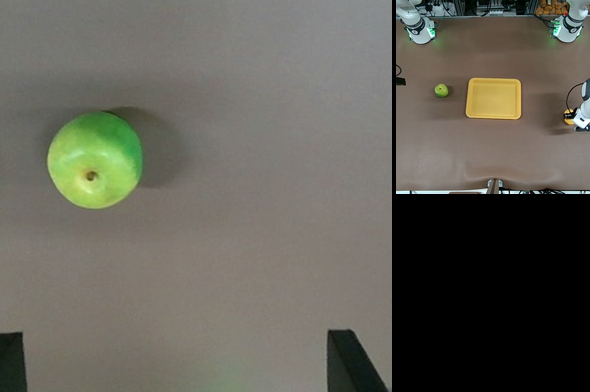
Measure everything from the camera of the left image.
gripper opening for the apple located at (95, 160): 79 mm
